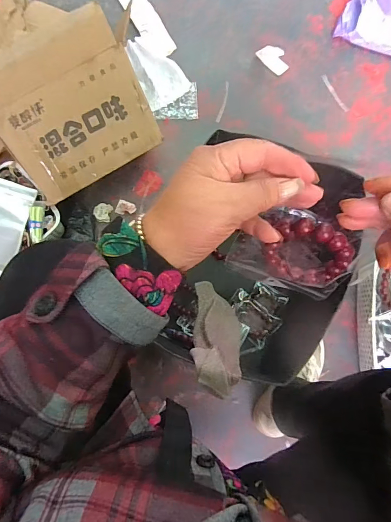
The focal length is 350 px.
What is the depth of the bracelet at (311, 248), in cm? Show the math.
Edges: (263, 250), (354, 250)
Actual size ≈ 8.1 cm
Apparent size = 354 − 263 = 91 px
Depth = focal length × actual size / apparent size = 350 × 8.1 / 91 = 31.2 cm
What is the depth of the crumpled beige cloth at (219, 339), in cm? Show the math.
Edges: (212, 286), (210, 392)
Actual size ≈ 20.4 cm
Apparent size = √((212 − 210)² + (392 − 286)²) = 106 px
Depth = focal length × actual size / apparent size = 350 × 20.4 / 106 = 67.4 cm
